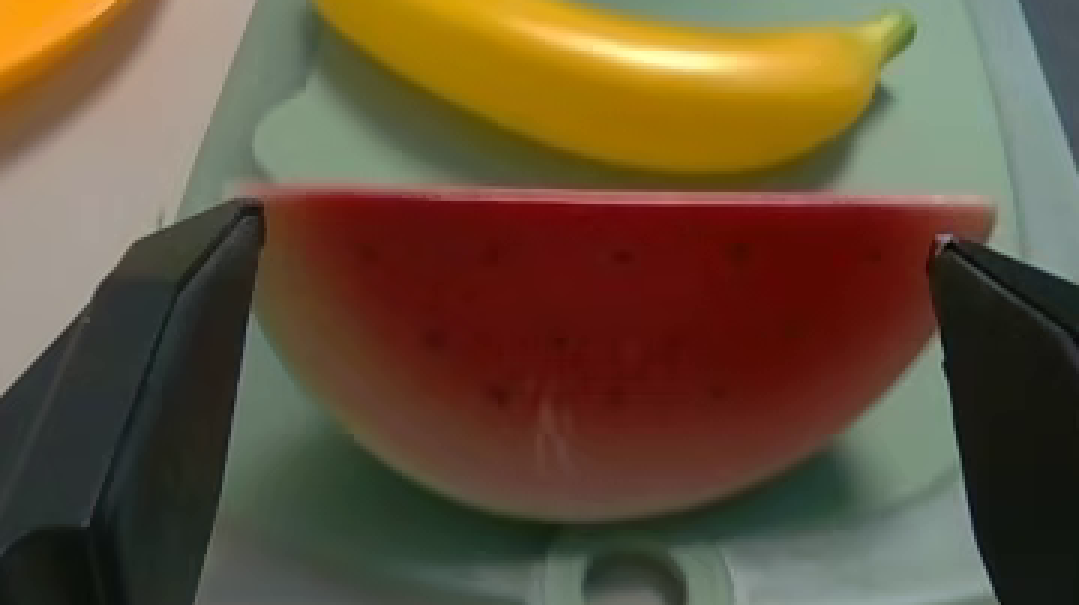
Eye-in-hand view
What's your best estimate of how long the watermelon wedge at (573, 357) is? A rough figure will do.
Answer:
11 cm.
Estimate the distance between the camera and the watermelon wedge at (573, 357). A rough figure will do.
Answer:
20 cm.
